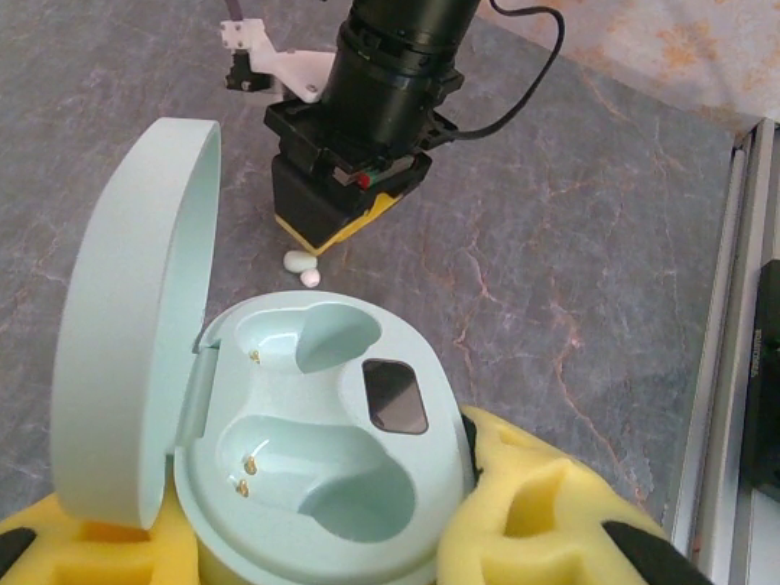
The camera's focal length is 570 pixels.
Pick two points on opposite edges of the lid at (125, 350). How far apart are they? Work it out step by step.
Real size ≈ 4.9 cm
Edges: (92, 517), (172, 119)
Size in pixels = √((172 - 92)² + (517 - 119)²) = 406 px
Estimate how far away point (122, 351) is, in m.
0.056
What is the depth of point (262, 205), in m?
0.404
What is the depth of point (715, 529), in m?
0.313
